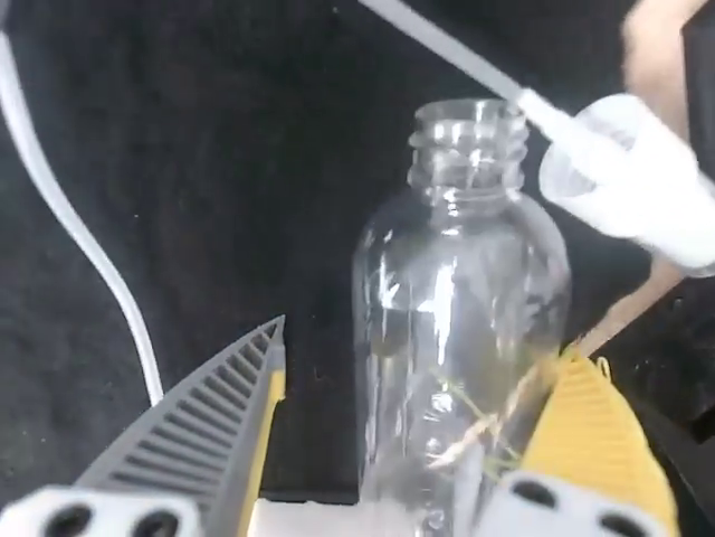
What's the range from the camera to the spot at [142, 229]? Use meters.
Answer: 0.127
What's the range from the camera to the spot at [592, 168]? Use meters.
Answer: 0.115
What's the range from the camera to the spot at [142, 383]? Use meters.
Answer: 0.149
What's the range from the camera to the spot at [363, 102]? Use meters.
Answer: 0.112
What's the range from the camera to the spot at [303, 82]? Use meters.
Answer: 0.111
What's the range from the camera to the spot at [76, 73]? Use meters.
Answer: 0.110
